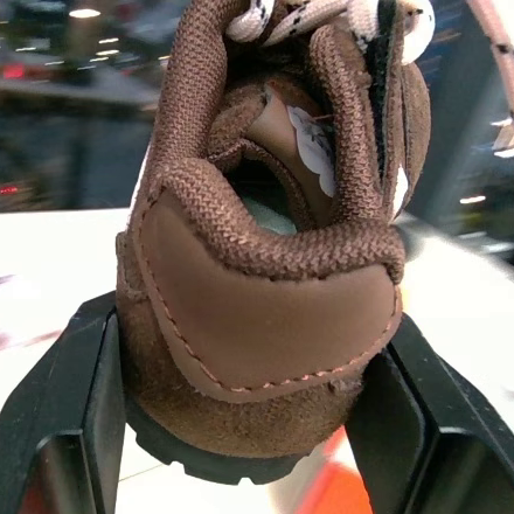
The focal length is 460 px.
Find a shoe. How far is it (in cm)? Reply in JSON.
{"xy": [262, 256], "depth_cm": 6.1}
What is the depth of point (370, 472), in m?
0.08
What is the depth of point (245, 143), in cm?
8.0
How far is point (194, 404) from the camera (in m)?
0.08
